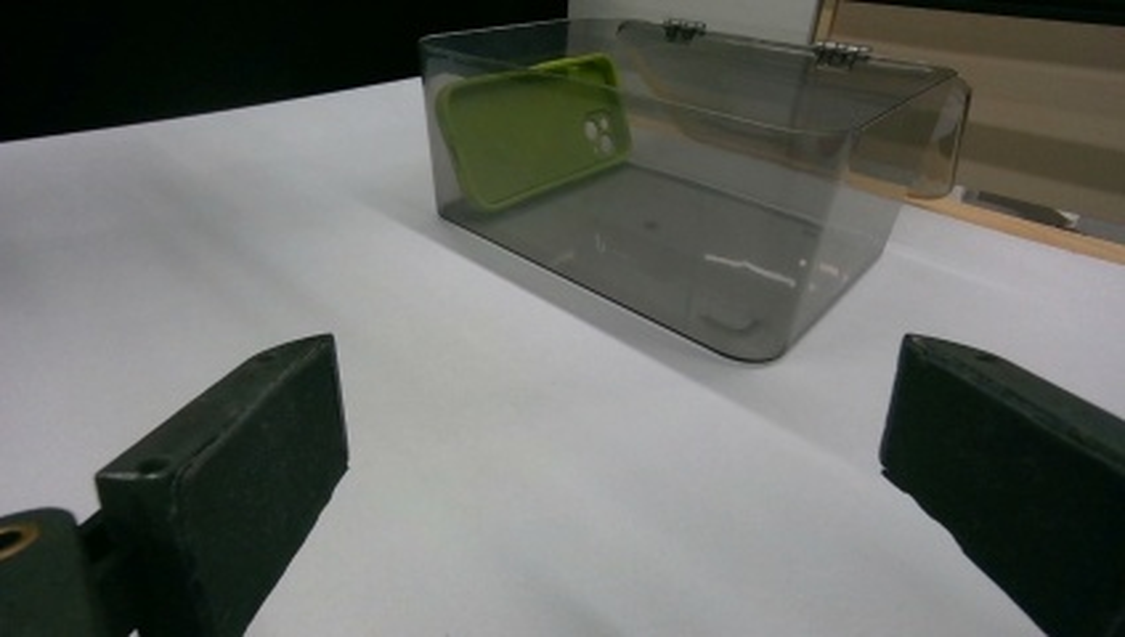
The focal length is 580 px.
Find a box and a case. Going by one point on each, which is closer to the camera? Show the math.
Box: pixel (741, 253), depth ~ 22.2 cm
Case: pixel (529, 128), depth ~ 26.7 cm
Depths: 22.2 < 26.7
Closer: box
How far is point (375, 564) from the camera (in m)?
0.166
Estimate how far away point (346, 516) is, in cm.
17.8
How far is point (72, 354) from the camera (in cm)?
23.7
